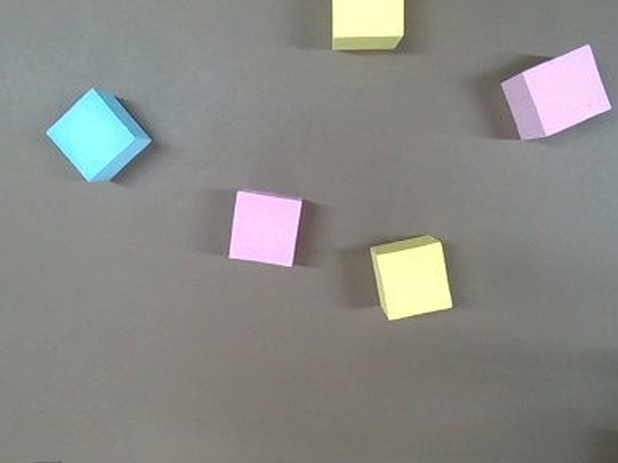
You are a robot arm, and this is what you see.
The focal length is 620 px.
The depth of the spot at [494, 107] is 616 millimeters.
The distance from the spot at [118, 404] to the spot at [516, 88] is 511 millimeters.
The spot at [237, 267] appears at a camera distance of 634 millimeters.
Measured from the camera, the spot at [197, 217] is 629 millimeters away.
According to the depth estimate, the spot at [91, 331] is 642 millimeters from the camera.
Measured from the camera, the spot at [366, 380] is 646 millimeters away.
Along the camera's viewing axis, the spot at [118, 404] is 651 millimeters out.
